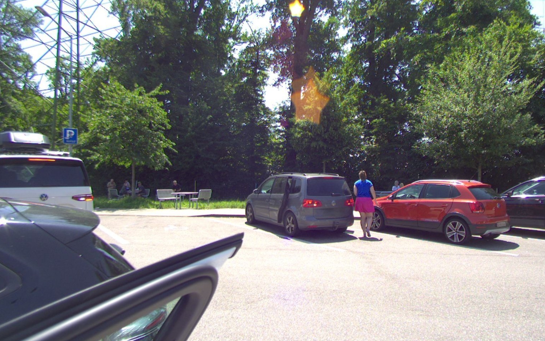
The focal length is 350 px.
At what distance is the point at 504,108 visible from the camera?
589 inches

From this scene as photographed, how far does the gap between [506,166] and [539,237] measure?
511 inches

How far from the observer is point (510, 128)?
14.7 metres

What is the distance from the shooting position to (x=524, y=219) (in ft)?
29.7

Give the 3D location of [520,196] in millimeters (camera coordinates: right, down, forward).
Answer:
(7265, 678, 9181)

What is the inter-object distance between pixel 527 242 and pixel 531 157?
1405 centimetres

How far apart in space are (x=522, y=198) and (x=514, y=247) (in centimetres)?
262

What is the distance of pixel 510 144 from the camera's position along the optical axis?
1622 cm

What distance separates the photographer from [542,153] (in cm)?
1888

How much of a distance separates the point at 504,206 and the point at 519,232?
238 centimetres

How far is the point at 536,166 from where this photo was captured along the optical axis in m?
18.4

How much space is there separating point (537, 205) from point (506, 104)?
8.20 m

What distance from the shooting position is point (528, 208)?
896cm

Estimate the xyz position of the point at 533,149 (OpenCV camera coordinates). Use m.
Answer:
(15.56, -1.12, 18.80)

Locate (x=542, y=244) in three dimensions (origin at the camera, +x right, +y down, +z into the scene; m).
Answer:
(6.62, 1.65, 7.67)

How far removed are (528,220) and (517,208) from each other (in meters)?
0.41

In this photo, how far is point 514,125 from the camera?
1451 centimetres

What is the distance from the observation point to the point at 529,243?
7724 millimetres
